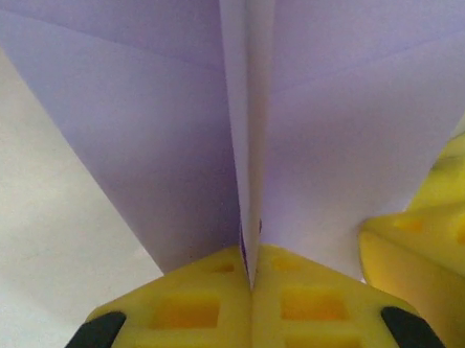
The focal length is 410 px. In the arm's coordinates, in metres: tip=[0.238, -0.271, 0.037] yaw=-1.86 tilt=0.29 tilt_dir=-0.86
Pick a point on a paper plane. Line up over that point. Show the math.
Paper plane: at (351, 20)
Where the gripper would land: (243, 232)
Error right in the picture ≈ 0.026 m
Error up in the picture ≈ 0.055 m
Picture right, in the arm's axes = (cos(yaw), sin(yaw)) = (cos(-1.86), sin(-1.86)) = (-0.285, -0.958)
Picture up, in the arm's axes = (-sin(yaw), cos(yaw)) = (0.958, -0.285)
Move = error right · picture right + error up · picture up = 0.026 · (-0.285, -0.958) + 0.055 · (0.958, -0.285) = (0.045, -0.041) m
Goal = tip + move = (0.238, -0.271) + (0.045, -0.041) = (0.283, -0.312) m
Distance to move = √(0.045² + (-0.041)²) = 0.061 m
Already lined up (within 0.02 m)? 0.061 ≥ 0.02, so no
